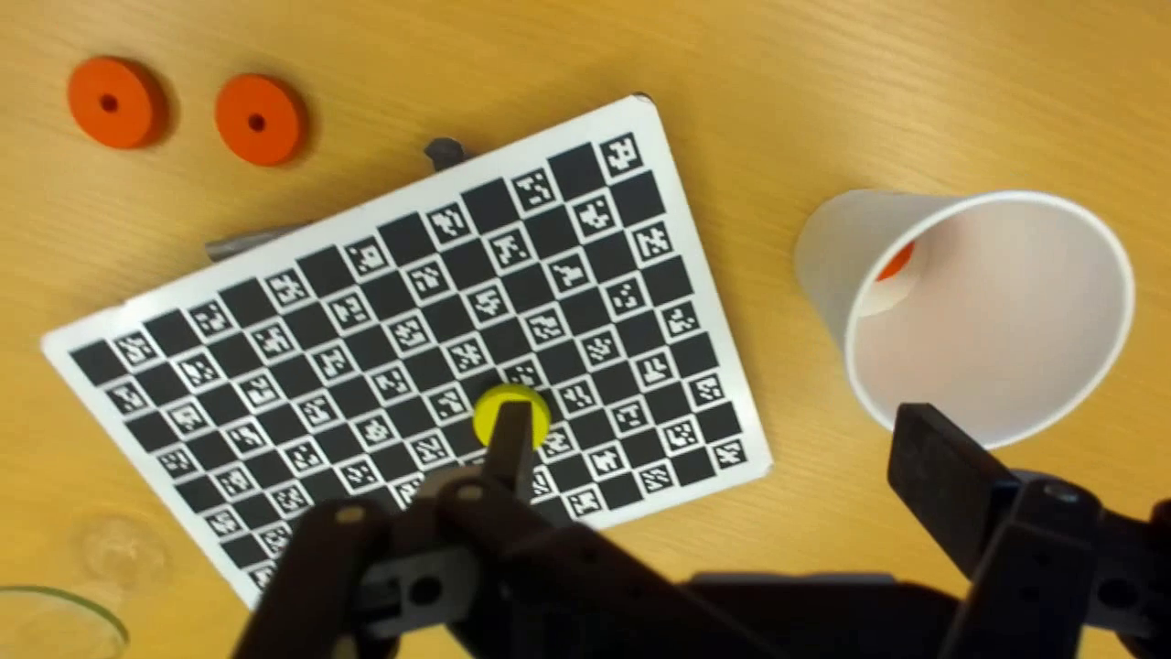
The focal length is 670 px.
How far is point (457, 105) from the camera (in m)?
0.293
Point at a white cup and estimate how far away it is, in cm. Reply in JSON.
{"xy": [982, 335], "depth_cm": 26.3}
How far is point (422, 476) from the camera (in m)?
0.344
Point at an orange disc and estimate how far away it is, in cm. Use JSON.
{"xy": [258, 103], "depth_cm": 28.1}
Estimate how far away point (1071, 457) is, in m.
0.352
